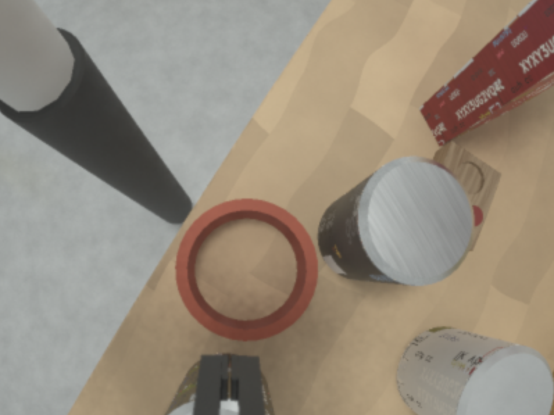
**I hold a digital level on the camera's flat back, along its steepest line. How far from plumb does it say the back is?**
81°.

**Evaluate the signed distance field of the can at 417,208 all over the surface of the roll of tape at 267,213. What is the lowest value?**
1 cm.

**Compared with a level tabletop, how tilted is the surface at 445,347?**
90°.

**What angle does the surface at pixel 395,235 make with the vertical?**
90°.

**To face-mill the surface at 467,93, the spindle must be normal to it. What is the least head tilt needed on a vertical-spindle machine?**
90°.

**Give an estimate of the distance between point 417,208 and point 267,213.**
10 cm.

